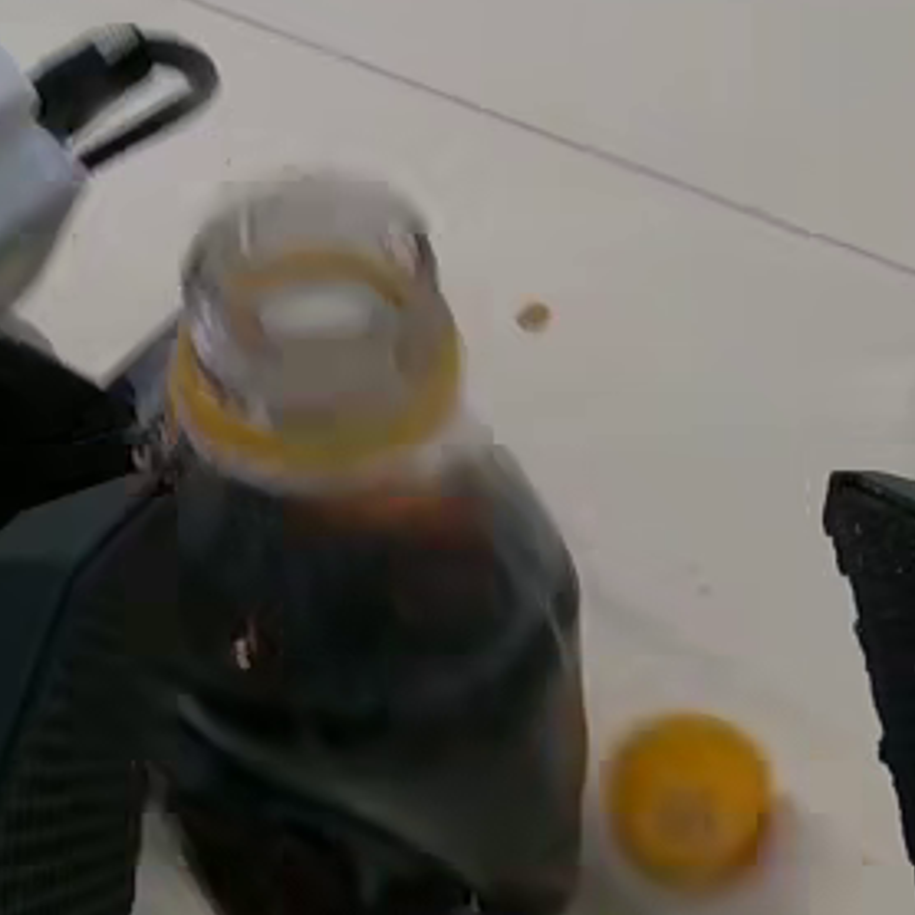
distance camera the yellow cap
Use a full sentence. Relative to the camera, the yellow cap sits at a depth of 25.0 cm.
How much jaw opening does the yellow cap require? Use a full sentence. The yellow cap is roughly 3.2 cm across.
